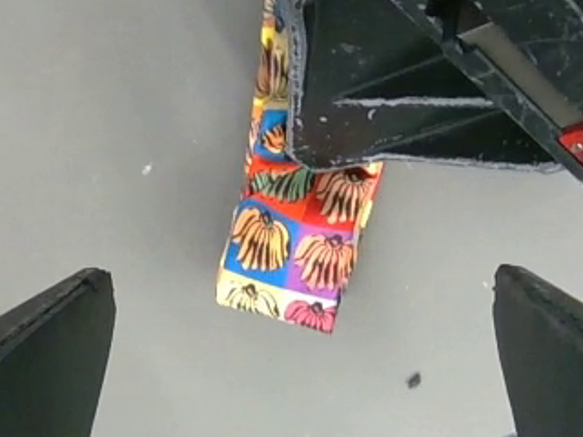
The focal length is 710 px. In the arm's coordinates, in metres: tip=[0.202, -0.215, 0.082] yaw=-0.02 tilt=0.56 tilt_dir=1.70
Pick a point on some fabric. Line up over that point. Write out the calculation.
Fabric: pixel (290, 255)
Where the gripper would land: (320, 210)
Offset right in the picture ≈ -0.009 m
Offset up in the picture ≈ -0.013 m
Picture right, in the arm's axes = (cos(yaw), sin(yaw)) = (cos(-0.02), sin(-0.02)) = (1.000, -0.020)
Picture up, in the arm's axes = (-sin(yaw), cos(yaw)) = (0.020, 1.000)
Move = offset right × picture right + offset up × picture up = -0.009 × (1.000, -0.020) + (-0.013) × (0.020, 1.000) = (-0.009, -0.013) m
Goal = tip + move = (0.202, -0.215) + (-0.009, -0.013) = (0.193, -0.228) m
Length of the move = √((-0.009)² + (-0.013)²) = 0.016 m
Lined up already (within 0.02 m)? 0.016 < 0.02, so yes
